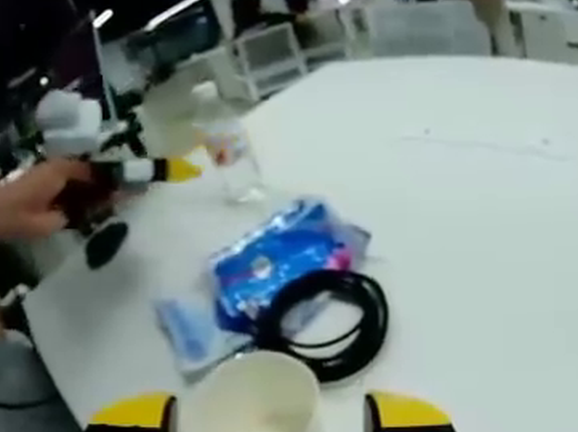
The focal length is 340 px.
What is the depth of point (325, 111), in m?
0.685
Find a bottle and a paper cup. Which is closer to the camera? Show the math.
Bottle: at (220, 127), depth ≈ 42.0 cm
Paper cup: at (248, 415), depth ≈ 22.4 cm
Depths: 22.4 < 42.0
Closer: paper cup
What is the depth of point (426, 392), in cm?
19.9
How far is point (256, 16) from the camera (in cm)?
221.4
